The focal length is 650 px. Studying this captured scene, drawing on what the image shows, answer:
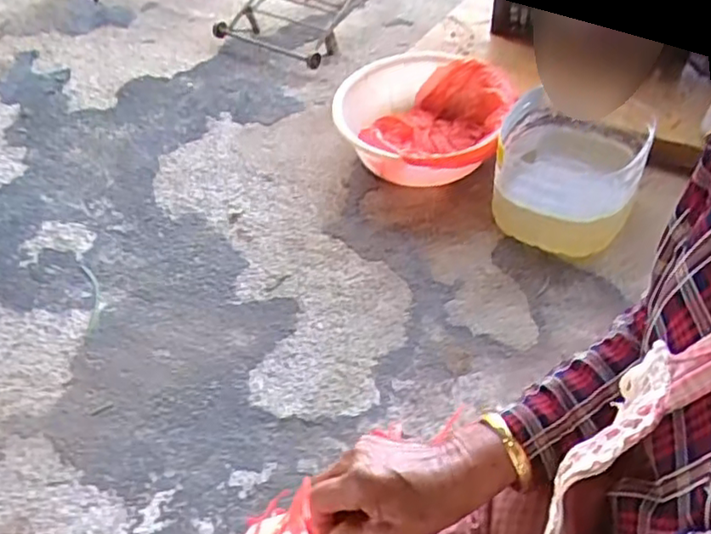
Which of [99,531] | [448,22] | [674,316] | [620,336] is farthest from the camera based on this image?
[448,22]

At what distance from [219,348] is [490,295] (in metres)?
0.48

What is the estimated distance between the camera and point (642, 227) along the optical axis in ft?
3.88

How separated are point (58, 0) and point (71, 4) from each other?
9.1 cm

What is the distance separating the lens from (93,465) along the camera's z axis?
1.01 m

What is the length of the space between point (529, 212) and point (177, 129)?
856 mm

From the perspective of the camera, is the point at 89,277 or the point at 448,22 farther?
the point at 448,22

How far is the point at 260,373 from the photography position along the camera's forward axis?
42.93 inches

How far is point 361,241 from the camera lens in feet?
4.14

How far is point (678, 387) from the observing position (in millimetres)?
296

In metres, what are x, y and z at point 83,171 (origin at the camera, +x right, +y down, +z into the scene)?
(-0.605, -0.213, 1.454)

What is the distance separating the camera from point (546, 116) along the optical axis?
49.16 inches

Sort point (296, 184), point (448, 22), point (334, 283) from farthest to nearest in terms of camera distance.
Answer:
point (448, 22)
point (296, 184)
point (334, 283)

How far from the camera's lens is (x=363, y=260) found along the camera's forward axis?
4.032 feet

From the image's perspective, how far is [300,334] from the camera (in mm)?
1135

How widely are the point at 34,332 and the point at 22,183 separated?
0.43 m

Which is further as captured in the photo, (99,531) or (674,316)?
(99,531)

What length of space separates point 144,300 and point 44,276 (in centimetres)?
22.2

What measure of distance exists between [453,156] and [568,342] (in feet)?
1.36

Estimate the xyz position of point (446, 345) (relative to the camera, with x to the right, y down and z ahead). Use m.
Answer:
(0.152, 0.132, 1.095)

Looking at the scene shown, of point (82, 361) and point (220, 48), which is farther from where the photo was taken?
point (220, 48)

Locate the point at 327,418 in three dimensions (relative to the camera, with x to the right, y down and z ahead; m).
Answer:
(-0.045, 0.238, 1.024)

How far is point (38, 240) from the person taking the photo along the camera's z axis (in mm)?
1340
